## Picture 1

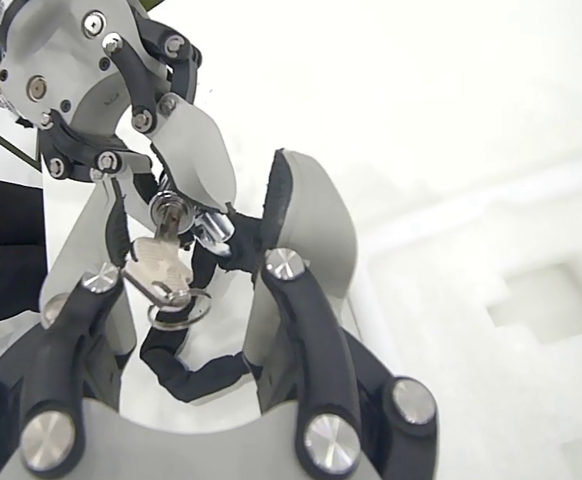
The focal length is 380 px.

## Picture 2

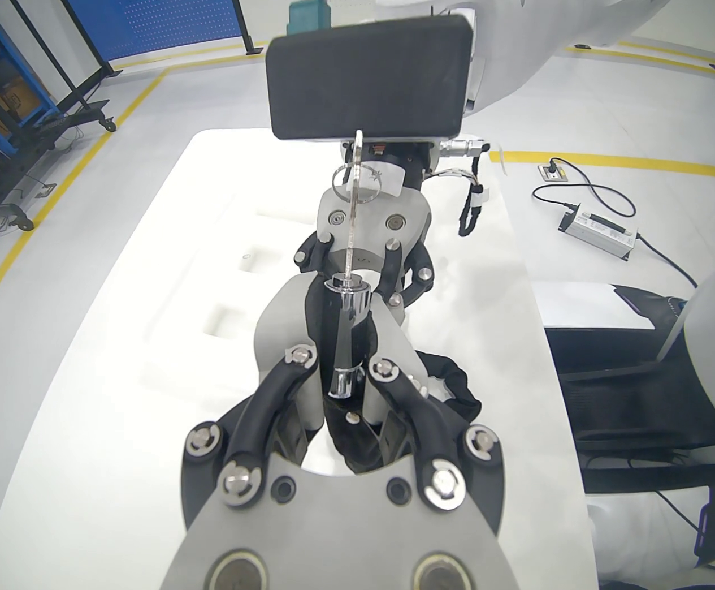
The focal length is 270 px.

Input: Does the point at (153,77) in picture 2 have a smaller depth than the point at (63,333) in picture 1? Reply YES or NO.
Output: NO
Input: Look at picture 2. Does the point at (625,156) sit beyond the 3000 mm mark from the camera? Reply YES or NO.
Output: NO
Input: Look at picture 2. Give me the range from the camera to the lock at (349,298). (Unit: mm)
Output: 102
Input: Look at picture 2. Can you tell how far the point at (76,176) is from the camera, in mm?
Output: 1533
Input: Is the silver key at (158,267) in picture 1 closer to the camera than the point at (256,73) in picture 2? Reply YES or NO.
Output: YES
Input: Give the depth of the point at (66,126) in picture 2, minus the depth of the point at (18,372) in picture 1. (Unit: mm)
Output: 1579
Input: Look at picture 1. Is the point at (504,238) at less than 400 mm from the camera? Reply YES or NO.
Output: YES
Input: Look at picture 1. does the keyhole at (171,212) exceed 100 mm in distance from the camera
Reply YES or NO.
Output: YES
